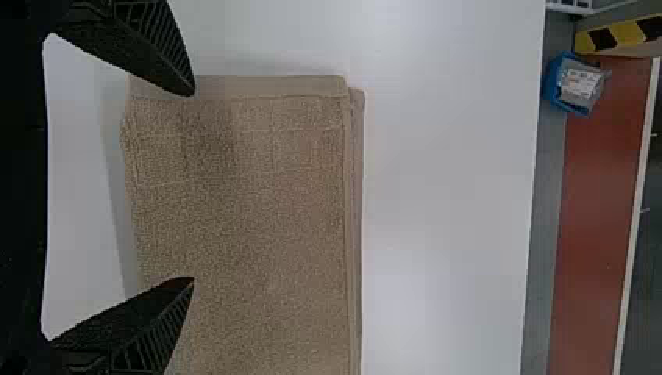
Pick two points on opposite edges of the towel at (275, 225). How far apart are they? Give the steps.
Real size ≈ 16.9 cm
Edges: (135, 225), (358, 225)
Size in the image = 358 − 135 = 223 px
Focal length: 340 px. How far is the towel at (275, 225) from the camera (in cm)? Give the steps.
Distance = focal length × real size ÷ size in the image = 340 × 16.9 ÷ 223 = 25.8 cm
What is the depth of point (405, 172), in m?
0.31
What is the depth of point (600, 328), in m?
2.27
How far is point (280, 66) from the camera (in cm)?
24.8
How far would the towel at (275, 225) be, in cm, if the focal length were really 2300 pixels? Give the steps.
Distance = focal length × real size ÷ size in the image = 2300 × 16.9 ÷ 223 = 174.3 cm
